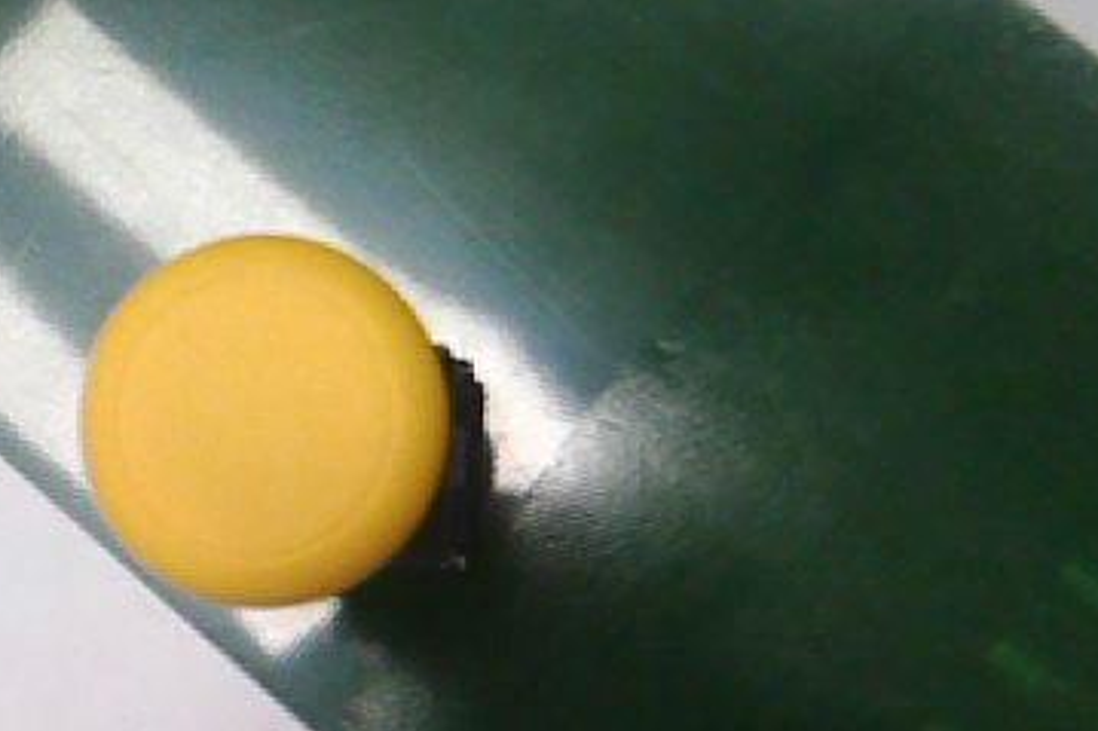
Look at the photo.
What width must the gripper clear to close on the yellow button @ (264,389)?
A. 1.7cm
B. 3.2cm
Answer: B. 3.2cm
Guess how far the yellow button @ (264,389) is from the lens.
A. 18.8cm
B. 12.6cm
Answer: B. 12.6cm
